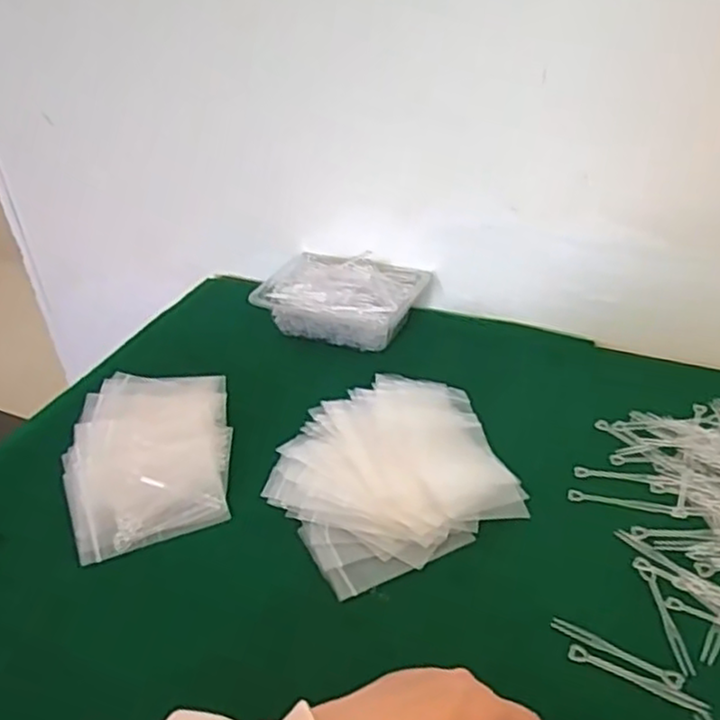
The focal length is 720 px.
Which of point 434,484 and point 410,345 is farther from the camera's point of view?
point 410,345

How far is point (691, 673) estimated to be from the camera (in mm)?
465

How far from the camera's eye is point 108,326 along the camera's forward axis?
1066 millimetres

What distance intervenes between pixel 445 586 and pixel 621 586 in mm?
127

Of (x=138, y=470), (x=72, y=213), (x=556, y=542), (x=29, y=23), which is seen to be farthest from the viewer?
(x=72, y=213)

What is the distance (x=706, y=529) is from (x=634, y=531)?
0.052m

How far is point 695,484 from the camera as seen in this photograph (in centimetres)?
58.6

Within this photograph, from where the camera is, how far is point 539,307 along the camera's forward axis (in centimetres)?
76.9

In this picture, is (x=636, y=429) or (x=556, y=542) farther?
(x=636, y=429)

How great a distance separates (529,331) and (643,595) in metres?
0.349

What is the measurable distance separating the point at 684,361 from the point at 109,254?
752 mm

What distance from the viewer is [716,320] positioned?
0.708 meters

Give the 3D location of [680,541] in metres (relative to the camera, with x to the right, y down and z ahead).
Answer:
(0.244, 0.138, 0.546)

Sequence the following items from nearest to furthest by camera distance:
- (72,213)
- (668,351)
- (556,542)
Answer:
(556,542) → (668,351) → (72,213)

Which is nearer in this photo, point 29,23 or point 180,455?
point 180,455

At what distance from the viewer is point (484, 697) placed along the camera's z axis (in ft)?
1.292

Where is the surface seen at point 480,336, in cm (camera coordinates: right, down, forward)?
(13.2, -2.5, 79.0)

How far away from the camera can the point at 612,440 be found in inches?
25.29

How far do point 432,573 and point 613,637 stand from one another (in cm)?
13.2

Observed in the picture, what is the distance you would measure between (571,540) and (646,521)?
0.206 feet

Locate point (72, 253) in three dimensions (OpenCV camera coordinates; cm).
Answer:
(-41.5, -15.4, 103.7)

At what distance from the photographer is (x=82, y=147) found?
939 millimetres

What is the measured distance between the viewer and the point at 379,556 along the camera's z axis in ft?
1.820
